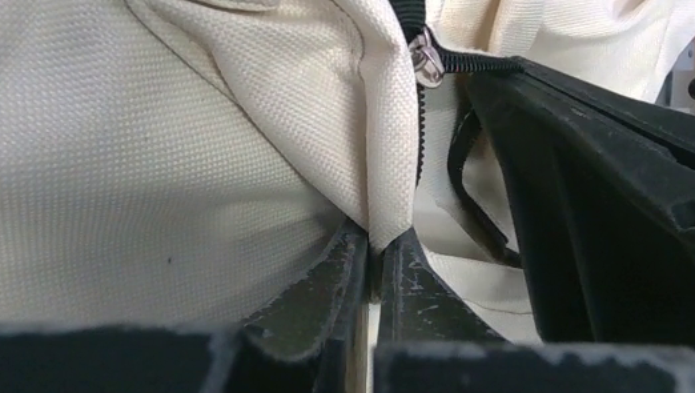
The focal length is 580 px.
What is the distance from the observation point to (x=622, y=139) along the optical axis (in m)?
0.121

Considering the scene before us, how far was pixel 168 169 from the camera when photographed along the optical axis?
114mm

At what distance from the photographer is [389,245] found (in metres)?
0.120

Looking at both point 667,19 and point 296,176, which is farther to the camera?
point 667,19

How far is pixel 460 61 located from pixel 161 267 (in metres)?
0.084

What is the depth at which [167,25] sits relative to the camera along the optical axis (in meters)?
0.107

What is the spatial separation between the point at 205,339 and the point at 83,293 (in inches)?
3.58

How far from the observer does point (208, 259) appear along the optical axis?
13.1cm

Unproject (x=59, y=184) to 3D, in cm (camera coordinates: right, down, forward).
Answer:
(-4.9, -0.2, 10.3)

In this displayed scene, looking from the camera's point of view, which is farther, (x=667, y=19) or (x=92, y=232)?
(x=667, y=19)

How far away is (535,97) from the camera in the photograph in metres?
0.138

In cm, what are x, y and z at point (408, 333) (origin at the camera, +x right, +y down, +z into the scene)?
(0.8, 1.8, 7.7)

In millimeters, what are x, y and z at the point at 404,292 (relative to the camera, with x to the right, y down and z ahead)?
(9, 15, 93)

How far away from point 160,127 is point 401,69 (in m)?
0.047

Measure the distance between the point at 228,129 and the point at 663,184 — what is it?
0.088 meters

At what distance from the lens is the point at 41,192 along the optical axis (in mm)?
102

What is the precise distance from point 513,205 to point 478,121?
1.35 inches

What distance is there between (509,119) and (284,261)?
0.068 m

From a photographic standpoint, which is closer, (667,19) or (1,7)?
(1,7)

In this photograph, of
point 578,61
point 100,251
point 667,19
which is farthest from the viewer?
point 667,19

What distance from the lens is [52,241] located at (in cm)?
10.8

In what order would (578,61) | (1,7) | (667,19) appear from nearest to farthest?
(1,7), (578,61), (667,19)

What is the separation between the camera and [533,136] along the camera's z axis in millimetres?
141
